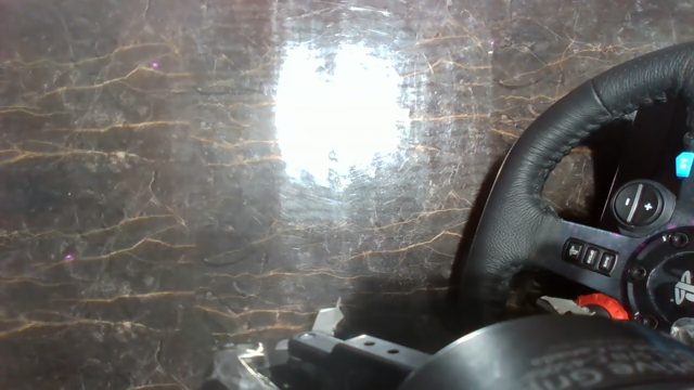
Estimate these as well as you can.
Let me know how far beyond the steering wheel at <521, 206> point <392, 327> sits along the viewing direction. 9.6 cm
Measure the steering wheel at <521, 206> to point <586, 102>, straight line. 7.6 cm
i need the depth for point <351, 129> 42.3 cm
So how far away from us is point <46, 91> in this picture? 41.9 cm
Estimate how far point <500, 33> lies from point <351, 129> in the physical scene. 15.0 cm
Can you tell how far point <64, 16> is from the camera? 41.9 cm
